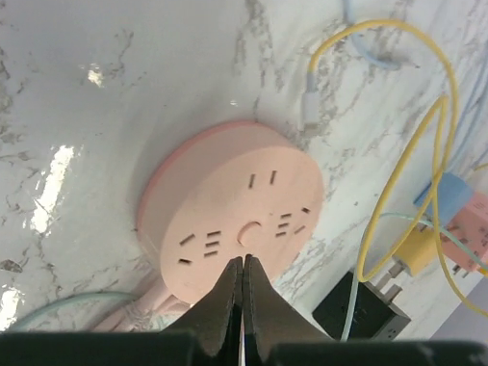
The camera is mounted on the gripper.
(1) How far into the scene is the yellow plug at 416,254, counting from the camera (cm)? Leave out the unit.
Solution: 37.9
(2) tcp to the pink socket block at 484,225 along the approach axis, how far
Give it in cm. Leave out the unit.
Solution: 15.3
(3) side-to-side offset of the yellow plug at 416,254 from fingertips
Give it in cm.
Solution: right 17.3
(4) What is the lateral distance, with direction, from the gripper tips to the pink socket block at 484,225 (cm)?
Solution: right 24.2
